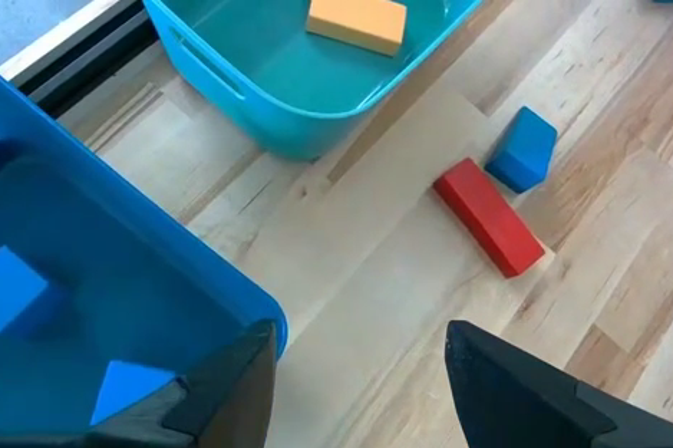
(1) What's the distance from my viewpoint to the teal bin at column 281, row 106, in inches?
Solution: roughly 7.8 in
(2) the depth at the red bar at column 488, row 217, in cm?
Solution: roughly 27.7 cm
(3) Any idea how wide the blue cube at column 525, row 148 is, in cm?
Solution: roughly 3.4 cm
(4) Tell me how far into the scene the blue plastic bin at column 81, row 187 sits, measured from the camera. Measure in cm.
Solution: roughly 24.9 cm
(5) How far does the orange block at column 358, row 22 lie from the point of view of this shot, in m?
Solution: roughly 0.287 m
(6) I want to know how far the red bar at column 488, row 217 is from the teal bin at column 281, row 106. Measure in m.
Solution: roughly 0.145 m
